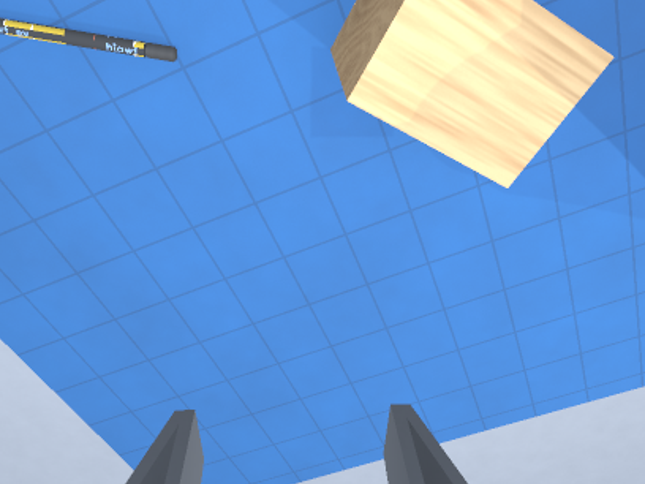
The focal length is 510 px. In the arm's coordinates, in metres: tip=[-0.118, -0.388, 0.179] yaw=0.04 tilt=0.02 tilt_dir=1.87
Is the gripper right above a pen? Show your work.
Pen: pixel (13, 27)
Spot straight below the gripper: (290, 118)
Error right in the image ~ -0.127 m
Error up in the image ~ 0.045 m
Image right, in the arm's axes = (cos(yaw), sin(yaw)) = (cos(0.04), sin(0.04)) = (0.999, 0.040)
Image up, in the arm's axes = (-sin(yaw), cos(yaw)) = (-0.040, 0.999)
Move = error right * image right + error up * image up = -0.127 * (0.999, 0.040) + 0.045 * (-0.040, 0.999) = (-0.129, 0.040) m
Goal = tip + move = (-0.118, -0.388) + (-0.129, 0.040) = (-0.247, -0.348) m
Distance to move = sqrt((-0.129)**2 + 0.040**2) = 0.135 m
Lined up (within 0.02 m)? 0.135 >= 0.02, so no
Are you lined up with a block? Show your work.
Block: pixel (460, 57)
Spot straight below the gripper: (290, 118)
Error right in the image ~ 0.058 m
Error up in the image ~ 0.049 m
Image right, in the arm's axes = (cos(yaw), sin(yaw)) = (cos(0.04), sin(0.04)) = (0.999, 0.040)
Image up, in the arm's axes = (-sin(yaw), cos(yaw)) = (-0.040, 0.999)
Move = error right * image right + error up * image up = 0.058 * (0.999, 0.040) + 0.049 * (-0.040, 0.999) = (0.056, 0.051) m
Goal = tip + move = (-0.118, -0.388) + (0.056, 0.051) = (-0.062, -0.337) m
Distance to move = sqrt(0.056**2 + 0.051**2) = 0.076 m
Lined up (within 0.02 m)? 0.076 >= 0.02, so no
